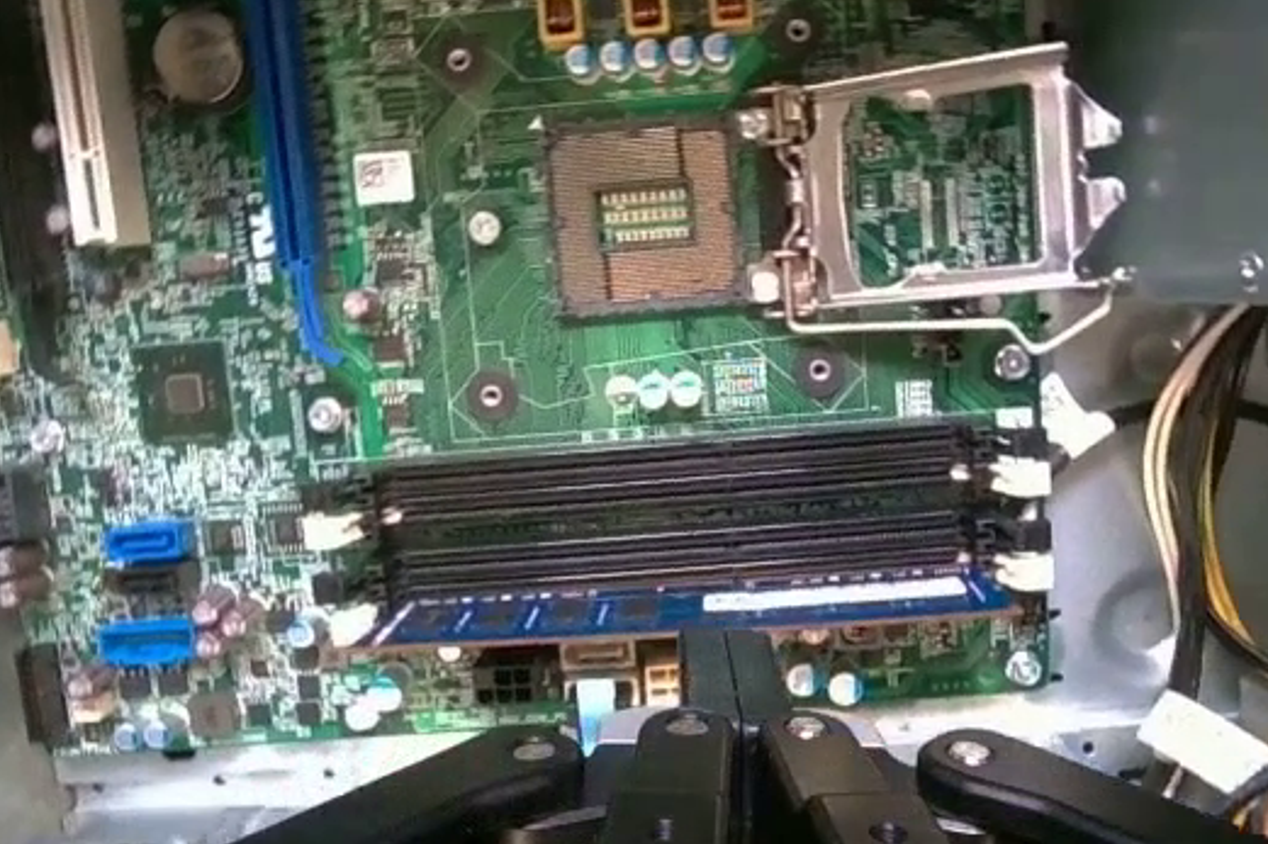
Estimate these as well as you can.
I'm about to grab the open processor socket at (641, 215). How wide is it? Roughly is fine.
4 centimeters
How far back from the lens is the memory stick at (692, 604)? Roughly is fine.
21 centimeters
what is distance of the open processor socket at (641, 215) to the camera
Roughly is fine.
22 centimeters
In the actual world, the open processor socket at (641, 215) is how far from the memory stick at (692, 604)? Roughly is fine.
9 centimeters
